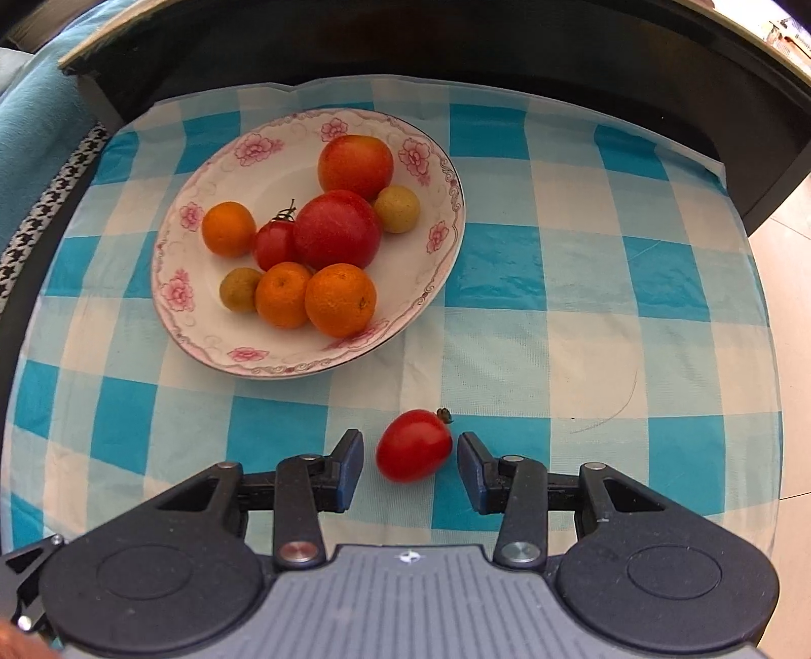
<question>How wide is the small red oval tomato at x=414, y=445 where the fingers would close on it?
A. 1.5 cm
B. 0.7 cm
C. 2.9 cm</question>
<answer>C.</answer>
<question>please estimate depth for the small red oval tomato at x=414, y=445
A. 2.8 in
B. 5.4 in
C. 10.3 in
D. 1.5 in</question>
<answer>B.</answer>
